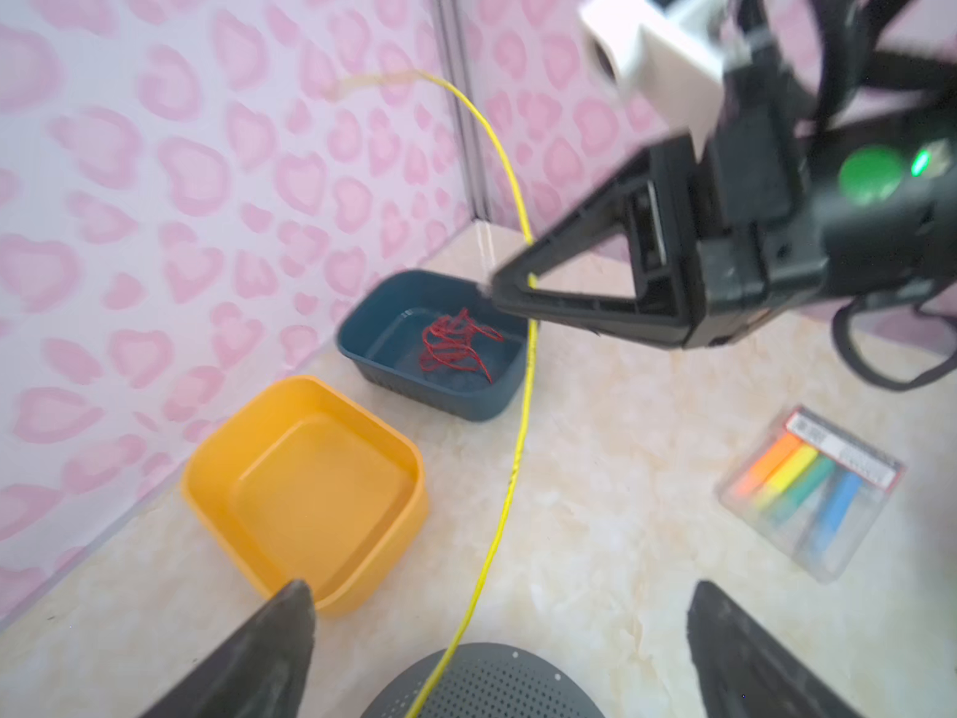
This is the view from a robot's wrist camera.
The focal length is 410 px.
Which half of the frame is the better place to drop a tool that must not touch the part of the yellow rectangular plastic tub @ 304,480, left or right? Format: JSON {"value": "right"}
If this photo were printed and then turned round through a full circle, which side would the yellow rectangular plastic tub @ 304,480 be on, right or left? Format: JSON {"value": "left"}
